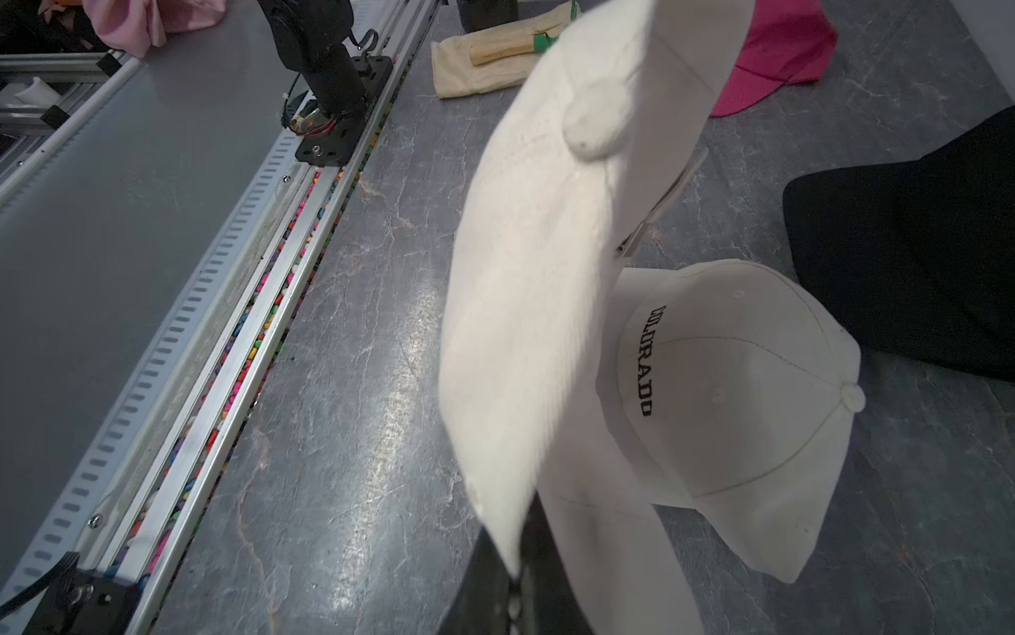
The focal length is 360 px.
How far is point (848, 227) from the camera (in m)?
0.297
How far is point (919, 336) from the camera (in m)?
0.248
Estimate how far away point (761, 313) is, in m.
0.201
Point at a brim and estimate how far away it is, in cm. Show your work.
Position in the image: (861, 272)
Opposite edges: (832, 170), (919, 359)
Size in the image = √((919 − 832)² + (359 − 170)²) = 208 px
Physical size ≈ 17.3 cm
Depth = focal length × physical size ÷ size in the image = 360 × 17.3 ÷ 208 = 29.9 cm
